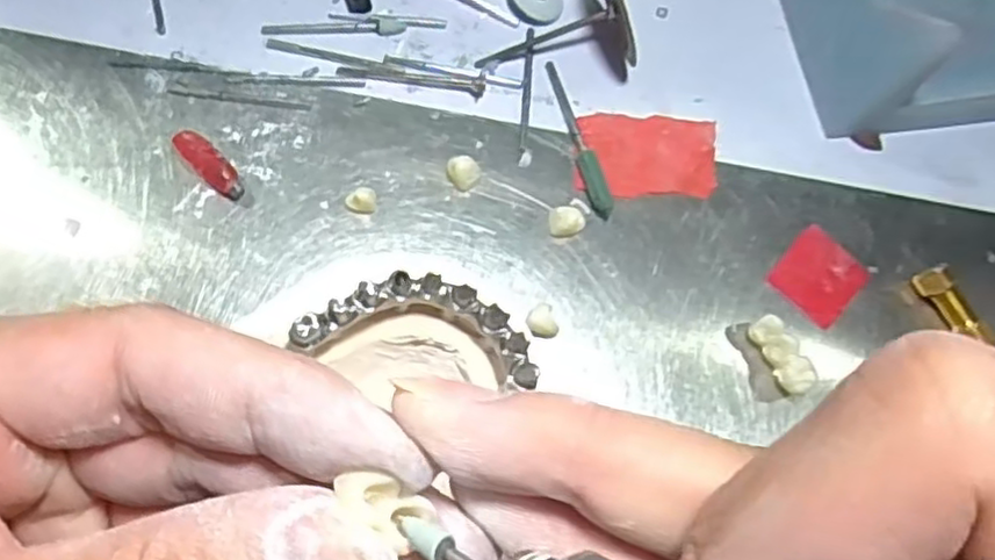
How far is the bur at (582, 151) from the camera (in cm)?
23.5
